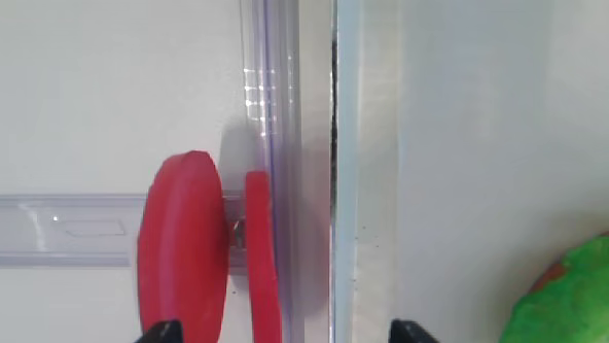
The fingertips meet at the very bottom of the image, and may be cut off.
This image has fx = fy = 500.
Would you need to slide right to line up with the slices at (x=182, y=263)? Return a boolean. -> false
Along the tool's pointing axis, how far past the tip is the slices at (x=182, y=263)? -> 0.037 m
